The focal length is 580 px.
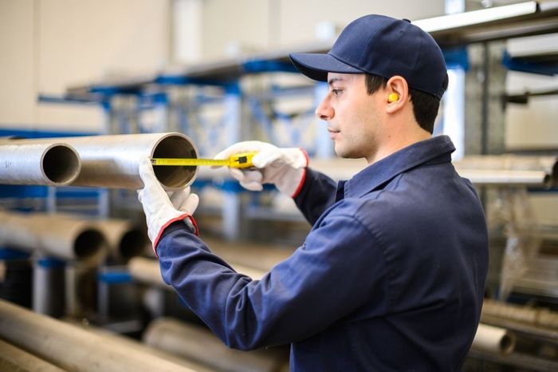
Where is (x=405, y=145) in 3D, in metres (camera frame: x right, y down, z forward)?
(0.25, -0.08, 1.16)

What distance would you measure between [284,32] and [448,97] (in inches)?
141

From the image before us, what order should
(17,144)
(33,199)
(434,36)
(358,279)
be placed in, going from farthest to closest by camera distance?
1. (33,199)
2. (434,36)
3. (17,144)
4. (358,279)

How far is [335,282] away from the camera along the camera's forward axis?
989 millimetres

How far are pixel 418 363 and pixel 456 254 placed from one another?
214mm

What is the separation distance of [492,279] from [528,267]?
0.15 meters

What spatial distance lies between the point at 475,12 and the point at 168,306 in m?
2.80

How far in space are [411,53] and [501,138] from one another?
4.97 ft

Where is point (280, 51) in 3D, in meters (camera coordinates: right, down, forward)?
(0.01, -0.62, 2.68)

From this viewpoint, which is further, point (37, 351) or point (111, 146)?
point (37, 351)

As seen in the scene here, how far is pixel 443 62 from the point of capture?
117 cm

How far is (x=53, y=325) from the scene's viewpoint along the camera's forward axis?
6.57ft

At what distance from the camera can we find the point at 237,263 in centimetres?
283

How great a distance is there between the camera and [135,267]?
3.30 m

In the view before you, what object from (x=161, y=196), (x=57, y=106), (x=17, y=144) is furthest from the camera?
(x=57, y=106)

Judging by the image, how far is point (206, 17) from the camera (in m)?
6.57

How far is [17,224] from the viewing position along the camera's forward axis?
3234 mm

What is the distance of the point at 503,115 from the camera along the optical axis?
2.46m

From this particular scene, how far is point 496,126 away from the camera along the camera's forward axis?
244 cm

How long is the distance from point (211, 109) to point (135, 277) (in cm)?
307

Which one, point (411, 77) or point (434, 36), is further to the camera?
point (434, 36)

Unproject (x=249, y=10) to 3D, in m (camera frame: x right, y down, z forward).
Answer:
(-0.32, -1.88, 6.21)

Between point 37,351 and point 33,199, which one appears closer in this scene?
point 37,351
